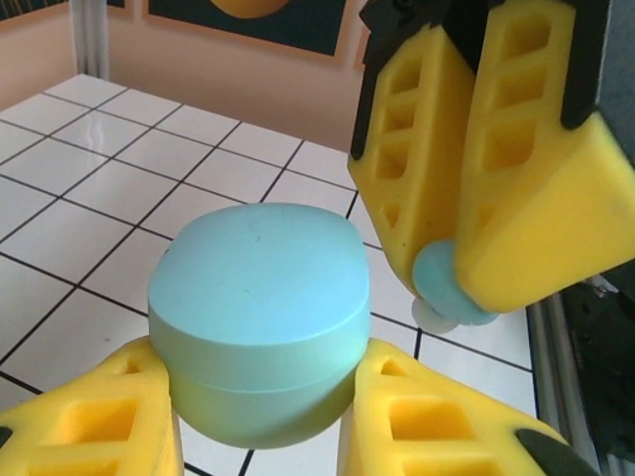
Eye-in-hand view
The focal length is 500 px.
> the teal charging case seen at (261, 323), width
3.5 cm
> Report the point-to-point distance between the teal charging case seen at (261, 323) and the teal earbud seen at (438, 280).
4.9 cm
> how far away is the teal charging case seen at (261, 323) from the camera in this shot
7.3 cm
